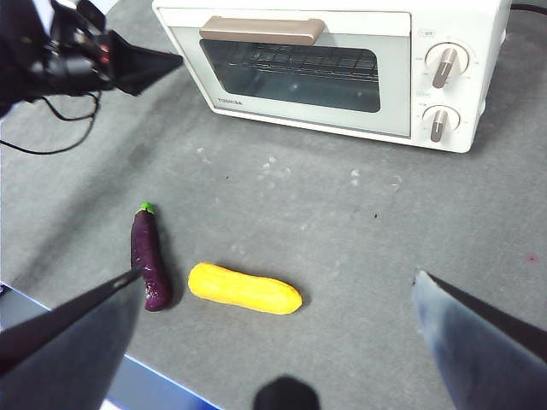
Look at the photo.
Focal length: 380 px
The dark purple eggplant lies roughly 37 centimeters from the fingertips.
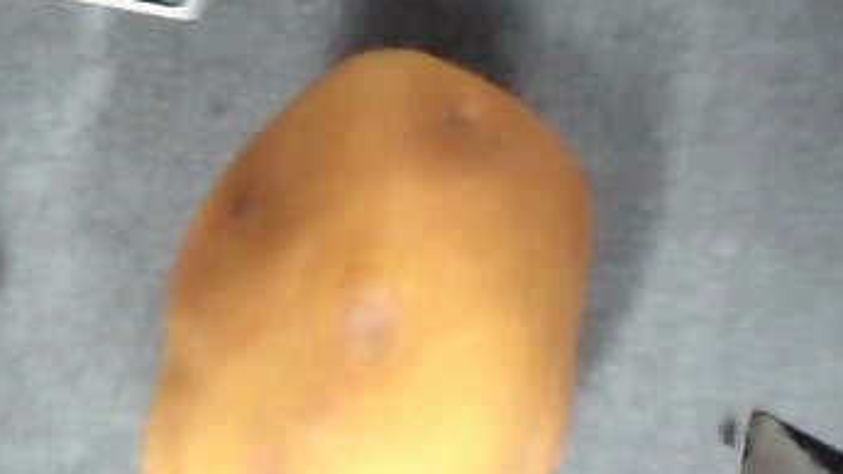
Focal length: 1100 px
The potato lies roughly 2 centimeters from the fingertips.
